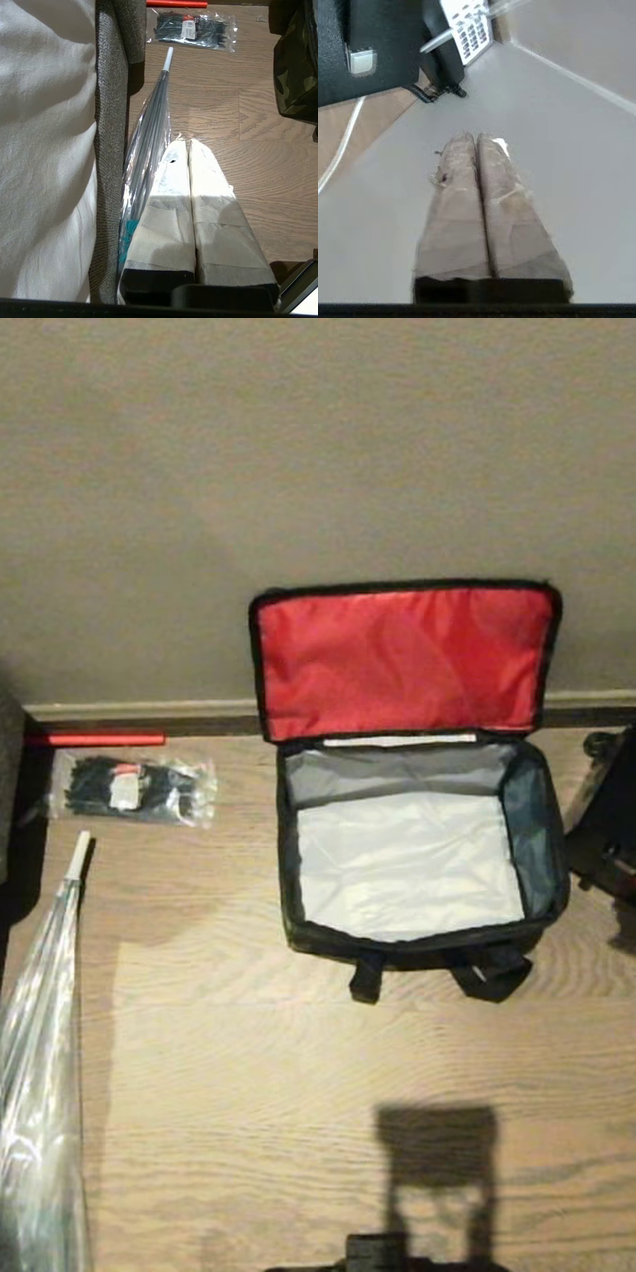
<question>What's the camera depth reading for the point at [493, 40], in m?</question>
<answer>Looks like 0.587 m.</answer>
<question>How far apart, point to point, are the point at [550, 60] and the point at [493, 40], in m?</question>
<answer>About 0.132 m.</answer>
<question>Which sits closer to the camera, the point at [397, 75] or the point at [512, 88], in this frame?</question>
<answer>The point at [397, 75], I think.</answer>
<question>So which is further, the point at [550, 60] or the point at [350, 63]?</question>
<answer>My answer is the point at [550, 60].</answer>
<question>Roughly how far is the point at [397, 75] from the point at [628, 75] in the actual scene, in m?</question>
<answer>About 0.318 m apart.</answer>
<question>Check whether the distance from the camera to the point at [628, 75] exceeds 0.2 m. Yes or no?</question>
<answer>Yes</answer>
